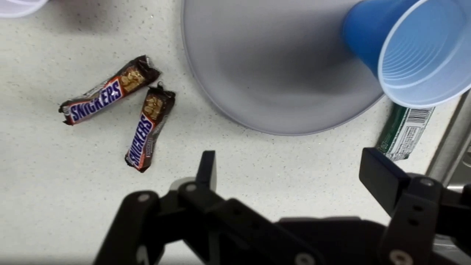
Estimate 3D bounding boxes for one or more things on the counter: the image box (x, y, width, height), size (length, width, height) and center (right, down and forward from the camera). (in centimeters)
1. snickers candy bar: [59, 55, 102, 70], [12.8, 3.0, 3.2], [-15.3, -5.1, 32.4] cm
2. snickers candy bar: [125, 82, 51, 91], [11.9, 3.4, 2.9], [-11.2, -0.7, 35.3] cm

